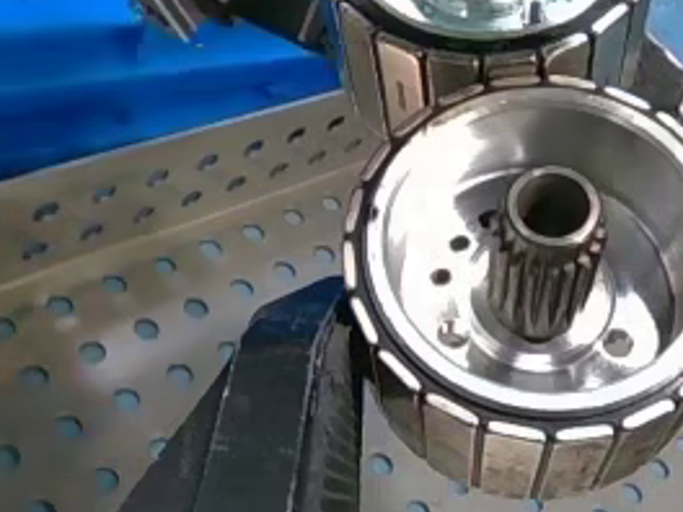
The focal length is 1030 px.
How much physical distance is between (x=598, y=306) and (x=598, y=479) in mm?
15

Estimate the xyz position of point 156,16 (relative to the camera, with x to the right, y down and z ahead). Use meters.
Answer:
(-0.026, -0.034, 0.143)

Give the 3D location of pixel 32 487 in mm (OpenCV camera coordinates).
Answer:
(-63, 47, 212)

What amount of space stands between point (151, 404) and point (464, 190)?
0.15 meters

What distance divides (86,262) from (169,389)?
3.9 cm

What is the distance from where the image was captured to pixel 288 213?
28.3 cm

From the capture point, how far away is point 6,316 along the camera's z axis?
23.4 cm

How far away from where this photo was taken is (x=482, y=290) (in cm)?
9.2

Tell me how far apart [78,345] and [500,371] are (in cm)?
16.5

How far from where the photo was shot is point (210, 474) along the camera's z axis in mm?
69

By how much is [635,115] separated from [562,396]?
0.088 feet

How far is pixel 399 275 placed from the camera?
0.302 feet

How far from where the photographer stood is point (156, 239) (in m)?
0.26

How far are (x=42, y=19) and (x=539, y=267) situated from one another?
0.16m

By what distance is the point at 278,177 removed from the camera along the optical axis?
282 millimetres

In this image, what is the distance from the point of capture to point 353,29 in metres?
0.10

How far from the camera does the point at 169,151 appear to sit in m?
0.24

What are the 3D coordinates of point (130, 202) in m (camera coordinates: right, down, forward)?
(-0.050, -0.013, 0.247)
